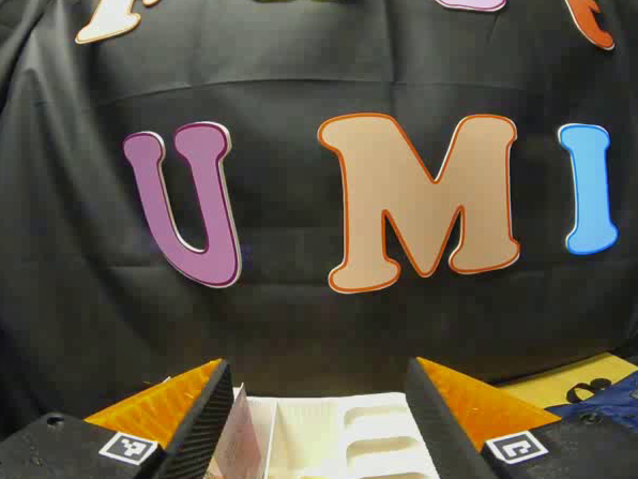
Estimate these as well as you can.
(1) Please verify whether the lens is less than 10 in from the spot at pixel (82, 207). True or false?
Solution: False.
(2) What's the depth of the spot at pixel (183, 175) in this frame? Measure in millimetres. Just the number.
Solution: 494
